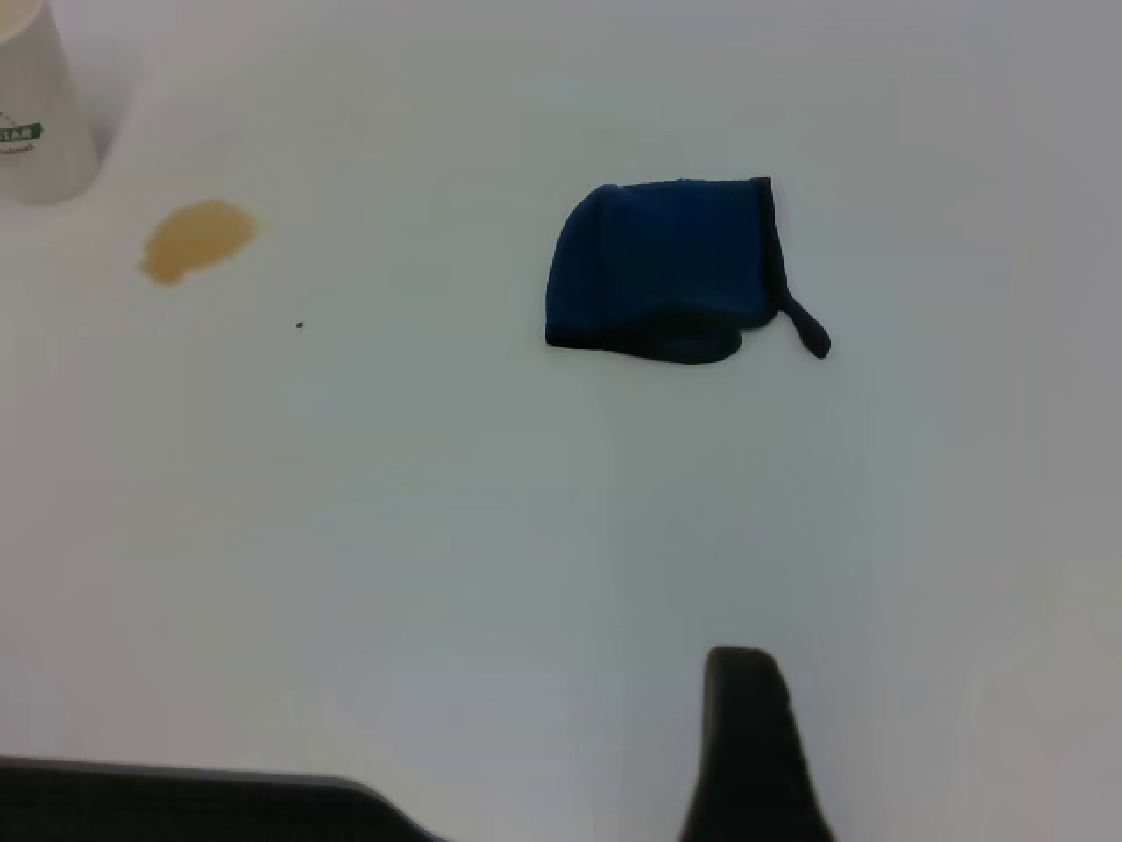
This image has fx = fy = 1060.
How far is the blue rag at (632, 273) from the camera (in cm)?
61.0
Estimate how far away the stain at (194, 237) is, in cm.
61.8
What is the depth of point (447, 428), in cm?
56.4
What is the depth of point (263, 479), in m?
0.549
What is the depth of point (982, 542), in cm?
52.7
